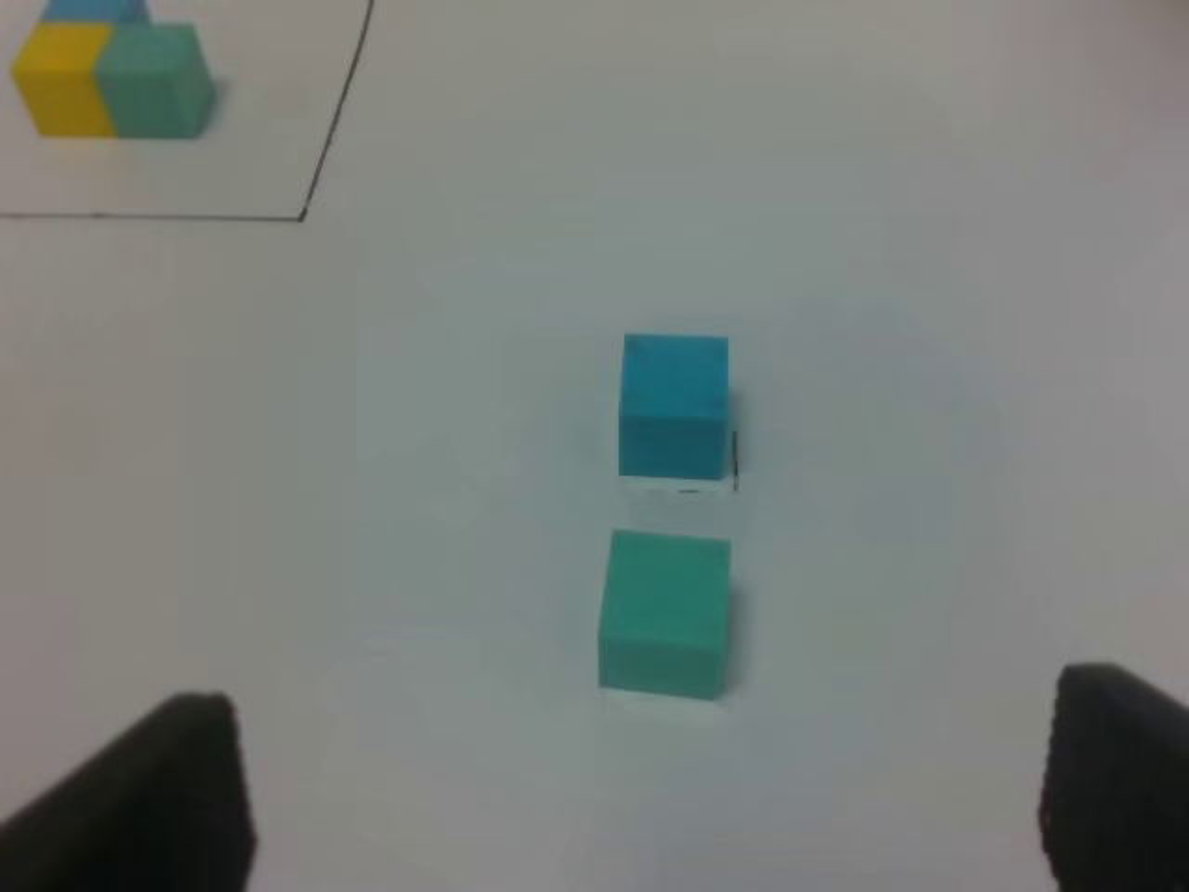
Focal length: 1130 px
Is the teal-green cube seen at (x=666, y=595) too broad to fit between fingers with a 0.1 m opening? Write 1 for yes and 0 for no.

0

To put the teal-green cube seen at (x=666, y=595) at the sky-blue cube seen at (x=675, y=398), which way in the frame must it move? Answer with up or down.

up

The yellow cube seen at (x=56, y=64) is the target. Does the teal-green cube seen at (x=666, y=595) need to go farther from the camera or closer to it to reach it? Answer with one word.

farther

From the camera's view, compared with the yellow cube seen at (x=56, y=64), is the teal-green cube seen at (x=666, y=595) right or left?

right

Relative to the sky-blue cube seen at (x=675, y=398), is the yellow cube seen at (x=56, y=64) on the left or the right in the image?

left

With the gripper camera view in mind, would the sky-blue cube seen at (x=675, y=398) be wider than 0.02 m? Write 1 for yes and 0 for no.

1

